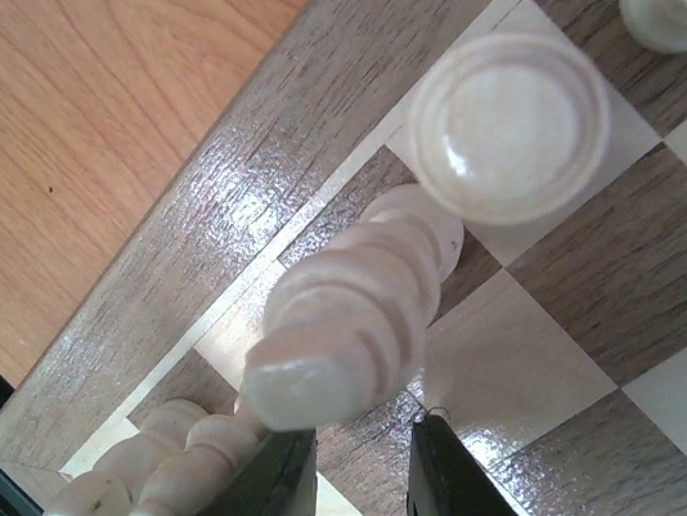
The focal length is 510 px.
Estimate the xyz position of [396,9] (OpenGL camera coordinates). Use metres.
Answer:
(0.008, 0.039, -0.080)

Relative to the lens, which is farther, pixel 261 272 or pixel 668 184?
pixel 261 272

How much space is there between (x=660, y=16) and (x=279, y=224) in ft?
0.220

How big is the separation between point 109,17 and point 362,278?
0.111m

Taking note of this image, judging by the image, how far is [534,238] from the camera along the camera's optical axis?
8.3 cm

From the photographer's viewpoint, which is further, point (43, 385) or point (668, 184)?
point (43, 385)

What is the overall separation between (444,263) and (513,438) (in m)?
0.042

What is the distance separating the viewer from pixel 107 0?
0.120 metres

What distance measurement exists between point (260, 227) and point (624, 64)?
0.219 ft

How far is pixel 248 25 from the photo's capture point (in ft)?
0.368

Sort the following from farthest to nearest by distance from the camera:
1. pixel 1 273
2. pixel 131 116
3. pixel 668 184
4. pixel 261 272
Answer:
pixel 1 273 → pixel 131 116 → pixel 261 272 → pixel 668 184

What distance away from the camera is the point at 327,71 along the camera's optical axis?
8.6cm

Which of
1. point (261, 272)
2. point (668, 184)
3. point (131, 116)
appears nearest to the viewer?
point (668, 184)

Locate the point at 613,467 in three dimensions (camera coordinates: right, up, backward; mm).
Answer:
(50, -39, -91)

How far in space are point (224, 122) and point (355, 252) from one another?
0.056 m

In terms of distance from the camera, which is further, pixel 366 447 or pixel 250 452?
pixel 366 447

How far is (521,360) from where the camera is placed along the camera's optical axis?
0.296ft

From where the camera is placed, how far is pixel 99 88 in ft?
0.419

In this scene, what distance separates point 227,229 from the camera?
100 millimetres

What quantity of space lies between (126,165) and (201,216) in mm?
44

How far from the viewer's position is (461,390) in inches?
3.76

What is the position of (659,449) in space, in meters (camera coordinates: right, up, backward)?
(0.057, -0.034, -0.087)

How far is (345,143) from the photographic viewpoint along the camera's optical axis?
88 mm
